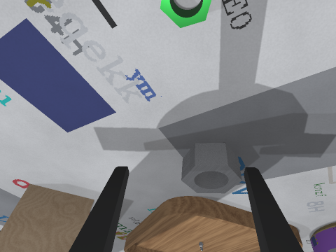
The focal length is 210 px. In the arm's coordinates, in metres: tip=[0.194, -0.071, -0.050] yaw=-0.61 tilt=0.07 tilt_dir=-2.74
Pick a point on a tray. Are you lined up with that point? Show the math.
Tray: pixel (196, 228)
Where the gripper would land: (187, 149)
Gap right in the picture ~ 0.010 m
Gap up in the picture ~ -0.128 m
Picture right, in the arm's axes = (cos(yaw), sin(yaw)) = (cos(-0.61), sin(-0.61)) = (0.820, -0.573)
Picture up, in the arm's axes = (-sin(yaw), cos(yaw)) = (0.573, 0.820)
Move = gap right * picture right + gap up * picture up = 0.010 * (0.820, -0.573) + (-0.128) * (0.573, 0.820) = (-0.065, -0.111) m
Target = tip + move = (0.194, -0.071) + (-0.065, -0.111) = (0.129, -0.182) m
Distance to move = sqrt((-0.065)**2 + (-0.111)**2) = 0.129 m
Lined up (within 0.02 m)? 0.129 >= 0.02, so no
